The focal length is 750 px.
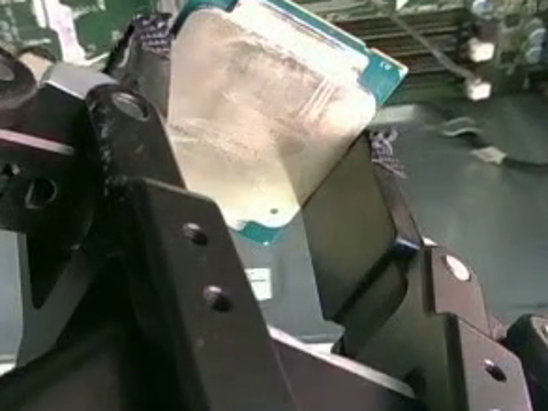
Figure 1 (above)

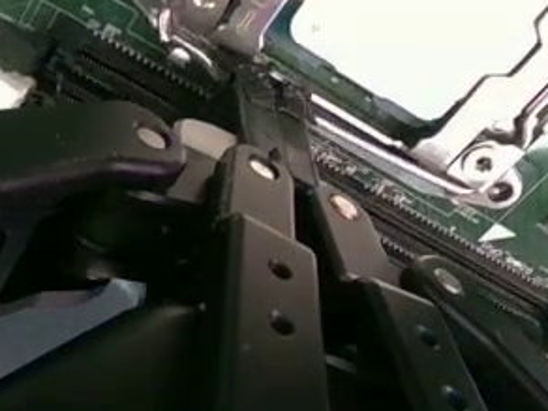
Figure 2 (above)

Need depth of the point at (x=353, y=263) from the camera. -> 112 millimeters.
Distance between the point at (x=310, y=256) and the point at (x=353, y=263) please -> 13 millimeters.
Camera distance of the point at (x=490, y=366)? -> 109 millimeters.
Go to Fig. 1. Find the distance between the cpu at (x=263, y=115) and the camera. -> 146 millimeters.
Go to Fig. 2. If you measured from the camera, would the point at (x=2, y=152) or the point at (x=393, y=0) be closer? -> The point at (x=2, y=152).
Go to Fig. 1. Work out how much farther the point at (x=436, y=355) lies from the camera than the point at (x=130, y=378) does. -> 26 millimeters.
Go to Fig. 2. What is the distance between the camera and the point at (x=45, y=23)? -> 145 millimeters.
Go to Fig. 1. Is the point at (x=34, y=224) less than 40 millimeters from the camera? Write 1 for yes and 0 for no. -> 0
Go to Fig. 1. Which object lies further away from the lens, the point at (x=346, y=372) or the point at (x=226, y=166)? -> The point at (x=226, y=166).
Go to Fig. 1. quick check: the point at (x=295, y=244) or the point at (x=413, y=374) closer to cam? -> The point at (x=413, y=374).
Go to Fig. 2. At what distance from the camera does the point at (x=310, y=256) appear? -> 101 millimeters.
